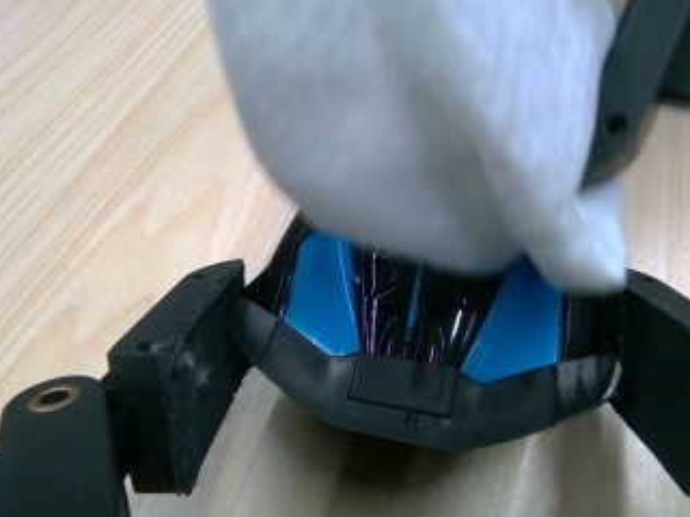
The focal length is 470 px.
What is the distance between the camera and the crumpled white wipe located at (423,119)?
(A) 2 cm
(B) 6 cm
(C) 4 cm
(D) 3 cm
-> B
The spot at pixel (591,343) to the spot at pixel (673,89), how far?
(A) 8 cm
(B) 26 cm
(C) 4 cm
(D) 14 cm
-> C
For this image, determine the depth of the spot at pixel (229,347).
(A) 8 cm
(B) 16 cm
-> A
Relative to the spot at pixel (591,343), how far back does the spot at pixel (233,253) sit?
(A) 7 cm
(B) 22 cm
(C) 4 cm
(D) 12 cm
-> A
The spot at pixel (673,89) or the spot at pixel (128,268), farther from camera?
(A) the spot at pixel (128,268)
(B) the spot at pixel (673,89)
-> A
Could you tell me how far apart the spot at pixel (233,253) and the crumpled white wipe located at (423,119) really are?
(A) 44 cm
(B) 26 cm
(C) 15 cm
(D) 9 cm
-> D
